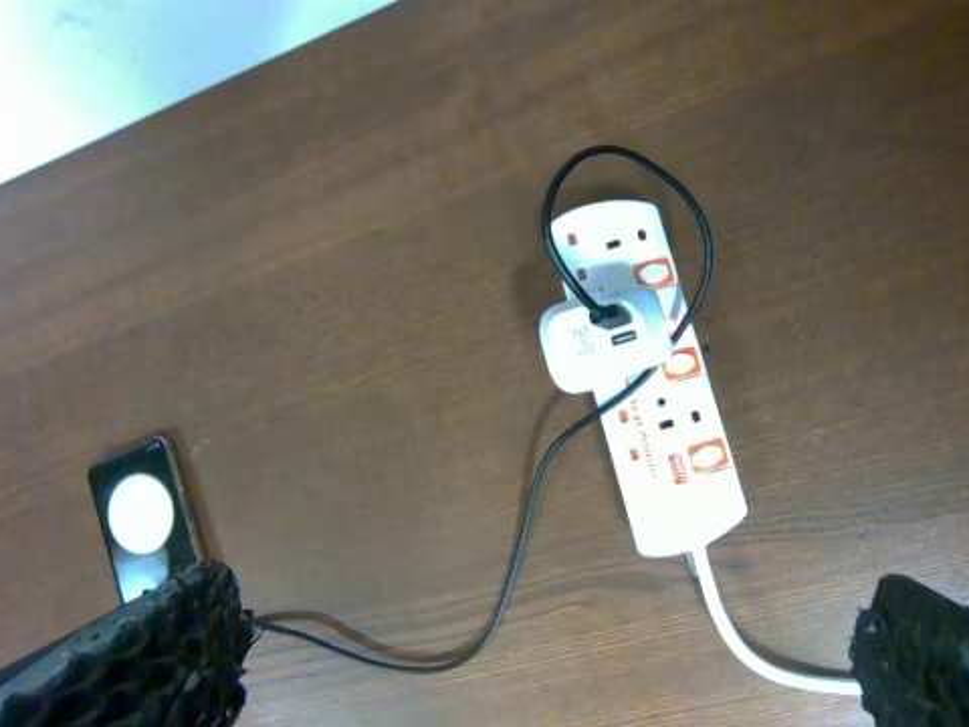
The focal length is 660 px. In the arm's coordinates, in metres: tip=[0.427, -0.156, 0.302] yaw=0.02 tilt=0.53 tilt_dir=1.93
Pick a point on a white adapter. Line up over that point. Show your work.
White adapter: pixel (667, 435)
Where the gripper would land: (658, 459)
Offset right in the picture ≈ 0.005 m
Offset up in the picture ≈ 0.014 m
Picture right, in the arm's axes = (cos(yaw), sin(yaw)) = (cos(0.02), sin(0.02)) = (1.000, 0.020)
Picture up, in the arm's axes = (-sin(yaw), cos(yaw)) = (-0.020, 1.000)
Move = offset right × picture right + offset up × picture up = 0.005 × (1.000, 0.020) + 0.014 × (-0.020, 1.000) = (0.005, 0.014) m
Goal = tip + move = (0.427, -0.156) + (0.005, 0.014) = (0.432, -0.142) m
Distance to move = √(0.005² + 0.014²) = 0.015 m
Lined up to begin with (within 0.02 m)? 0.015 < 0.02, so yes
